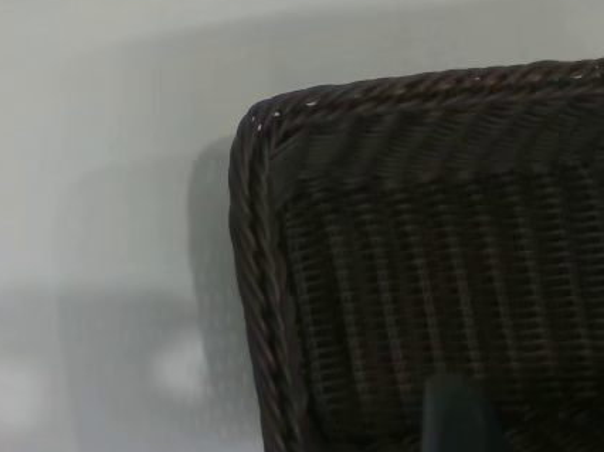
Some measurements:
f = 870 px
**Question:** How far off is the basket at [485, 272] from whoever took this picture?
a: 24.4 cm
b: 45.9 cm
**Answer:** b

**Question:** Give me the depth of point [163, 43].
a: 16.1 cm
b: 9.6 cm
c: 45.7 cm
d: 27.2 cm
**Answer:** c

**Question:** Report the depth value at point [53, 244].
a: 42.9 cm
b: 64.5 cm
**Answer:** a

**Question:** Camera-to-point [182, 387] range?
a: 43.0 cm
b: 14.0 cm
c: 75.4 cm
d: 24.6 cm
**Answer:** a

